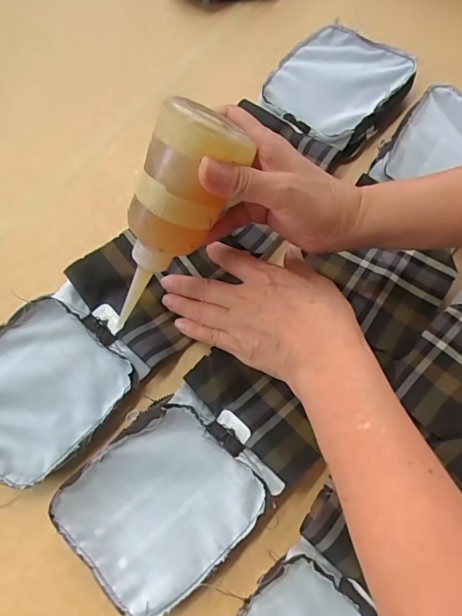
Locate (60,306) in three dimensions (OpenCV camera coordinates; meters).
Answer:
(-0.142, -0.001, 0.362)

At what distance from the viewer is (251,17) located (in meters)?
0.485

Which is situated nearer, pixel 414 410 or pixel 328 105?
pixel 414 410

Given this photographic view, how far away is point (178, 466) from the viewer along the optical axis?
33.0 centimetres

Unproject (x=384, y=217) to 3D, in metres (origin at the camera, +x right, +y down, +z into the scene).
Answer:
(0.106, -0.063, 0.300)

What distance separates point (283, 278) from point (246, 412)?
0.354 ft

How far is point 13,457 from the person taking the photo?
0.331 meters

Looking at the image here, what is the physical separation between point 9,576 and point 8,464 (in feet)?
0.266

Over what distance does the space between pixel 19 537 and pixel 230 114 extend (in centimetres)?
35.3

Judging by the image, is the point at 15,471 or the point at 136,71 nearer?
the point at 15,471

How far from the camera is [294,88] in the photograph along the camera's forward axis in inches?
17.48

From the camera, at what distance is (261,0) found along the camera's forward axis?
1.610ft

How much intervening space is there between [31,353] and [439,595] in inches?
12.30

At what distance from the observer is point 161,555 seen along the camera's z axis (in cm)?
31.3

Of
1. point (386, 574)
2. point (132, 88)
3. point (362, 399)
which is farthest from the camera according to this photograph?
point (132, 88)

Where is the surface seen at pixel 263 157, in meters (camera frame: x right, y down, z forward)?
(0.022, -0.103, 0.300)

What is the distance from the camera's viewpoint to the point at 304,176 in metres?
0.292

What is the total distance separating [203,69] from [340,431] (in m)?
0.417

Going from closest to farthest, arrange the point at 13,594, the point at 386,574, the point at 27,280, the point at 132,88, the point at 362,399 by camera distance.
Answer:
the point at 386,574 → the point at 362,399 → the point at 13,594 → the point at 27,280 → the point at 132,88

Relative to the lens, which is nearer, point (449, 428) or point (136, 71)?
point (449, 428)

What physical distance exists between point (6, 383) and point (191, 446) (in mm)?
153

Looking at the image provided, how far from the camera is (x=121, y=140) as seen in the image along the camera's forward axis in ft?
1.459

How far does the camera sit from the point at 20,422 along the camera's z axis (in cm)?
33.7
